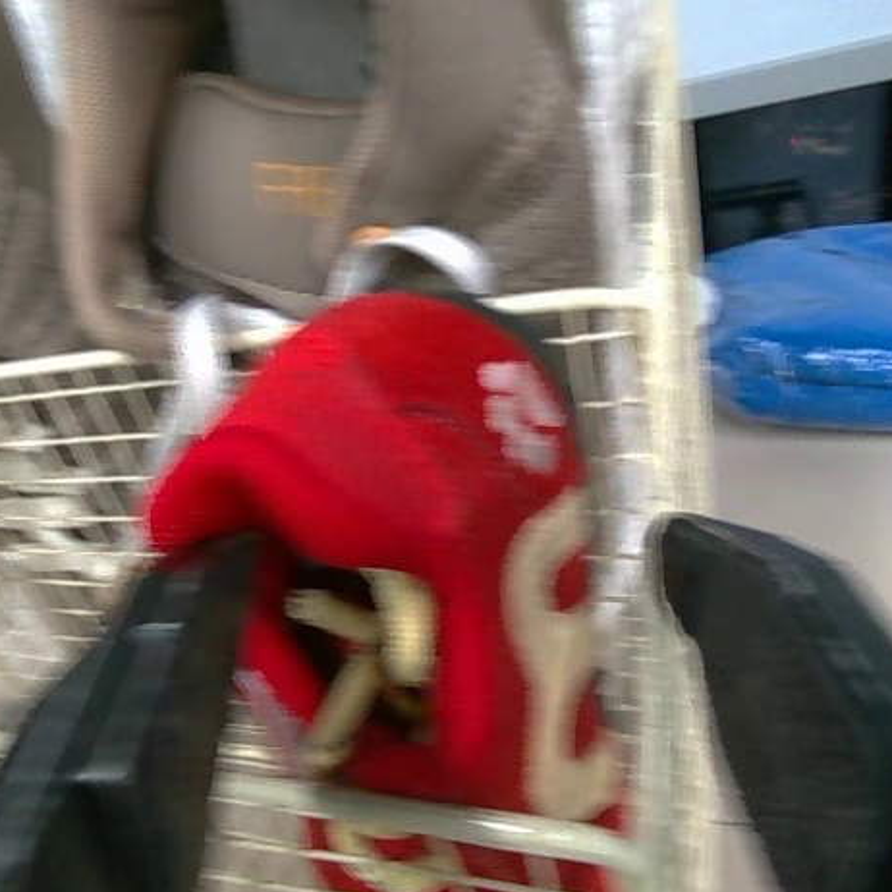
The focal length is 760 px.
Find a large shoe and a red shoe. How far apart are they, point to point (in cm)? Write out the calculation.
Large shoe: pixel (246, 136), depth ≈ 13.9 cm
Red shoe: pixel (400, 445), depth ≈ 9.3 cm
Offset in the image plane ≈ 6.5 cm
Depth offset = 13.9 − 9.3 = 4.6 cm
Total distance = √(offset in the image plane² + depth offset²) = √(6.5² + 4.6²) = 8.0 cm
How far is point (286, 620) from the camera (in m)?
0.109
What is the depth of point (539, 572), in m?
0.108
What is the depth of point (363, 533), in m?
0.089
